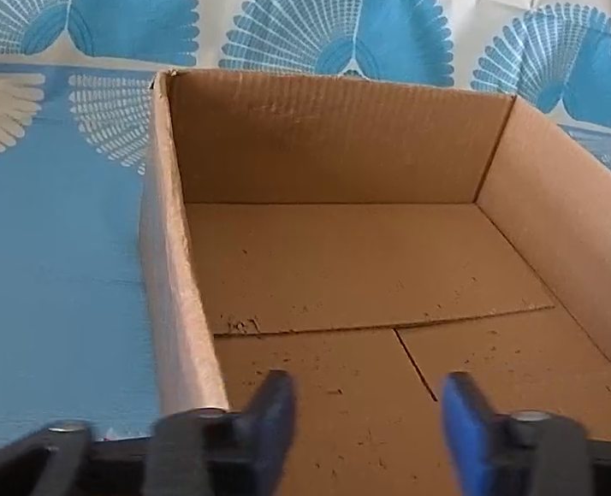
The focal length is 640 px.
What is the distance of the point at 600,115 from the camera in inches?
31.14

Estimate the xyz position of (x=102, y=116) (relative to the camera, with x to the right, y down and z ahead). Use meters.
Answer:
(-0.194, -0.122, 0.572)

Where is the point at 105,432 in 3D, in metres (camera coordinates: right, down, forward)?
(-0.108, 0.098, 0.320)

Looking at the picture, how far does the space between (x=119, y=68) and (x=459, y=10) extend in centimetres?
39.0

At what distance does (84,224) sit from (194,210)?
0.088 metres

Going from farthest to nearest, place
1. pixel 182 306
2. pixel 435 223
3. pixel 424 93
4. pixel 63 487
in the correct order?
pixel 435 223 → pixel 424 93 → pixel 182 306 → pixel 63 487

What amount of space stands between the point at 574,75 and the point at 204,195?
0.549 m

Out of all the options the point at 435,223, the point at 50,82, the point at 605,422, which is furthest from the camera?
the point at 50,82

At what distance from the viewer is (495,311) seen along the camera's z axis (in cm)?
41.5

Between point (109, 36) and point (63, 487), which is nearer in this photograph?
point (63, 487)

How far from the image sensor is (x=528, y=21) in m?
0.712

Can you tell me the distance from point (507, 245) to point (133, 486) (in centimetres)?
43.3

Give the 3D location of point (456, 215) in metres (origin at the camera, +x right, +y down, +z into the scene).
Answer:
(0.122, -0.027, 0.507)

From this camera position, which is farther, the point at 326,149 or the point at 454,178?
the point at 454,178

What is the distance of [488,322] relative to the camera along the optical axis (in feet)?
1.338

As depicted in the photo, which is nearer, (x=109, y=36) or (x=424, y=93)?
(x=424, y=93)

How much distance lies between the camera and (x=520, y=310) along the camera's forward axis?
420 millimetres

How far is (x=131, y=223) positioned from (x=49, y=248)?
0.224ft

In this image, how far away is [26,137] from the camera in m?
0.531

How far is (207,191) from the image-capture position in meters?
0.454

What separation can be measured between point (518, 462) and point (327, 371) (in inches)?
10.52

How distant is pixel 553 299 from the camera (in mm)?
435

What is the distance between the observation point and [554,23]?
71.9 cm
